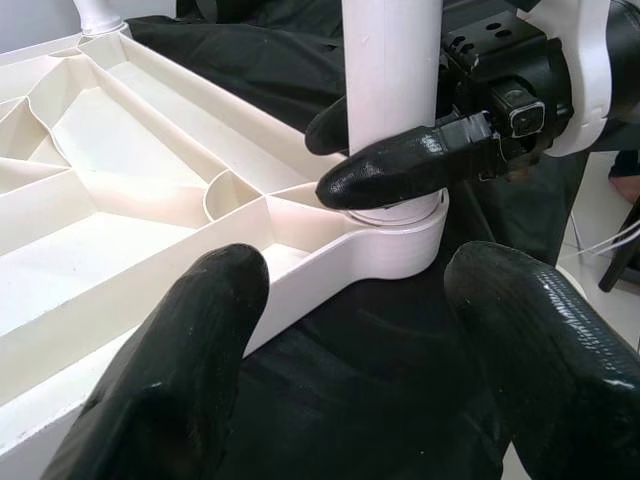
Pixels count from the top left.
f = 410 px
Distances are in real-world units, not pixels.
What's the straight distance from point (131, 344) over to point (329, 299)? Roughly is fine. Approx. 124mm
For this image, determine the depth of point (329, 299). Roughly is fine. Approx. 181mm
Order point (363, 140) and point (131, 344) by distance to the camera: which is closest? Point (131, 344)
